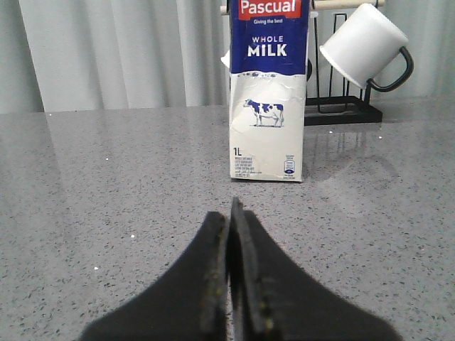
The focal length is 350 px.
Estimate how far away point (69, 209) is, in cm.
33.6
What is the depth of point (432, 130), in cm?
49.9
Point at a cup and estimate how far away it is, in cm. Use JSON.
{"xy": [367, 42], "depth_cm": 47.6}
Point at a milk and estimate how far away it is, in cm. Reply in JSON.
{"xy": [269, 30], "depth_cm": 31.3}
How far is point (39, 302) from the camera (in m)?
0.225
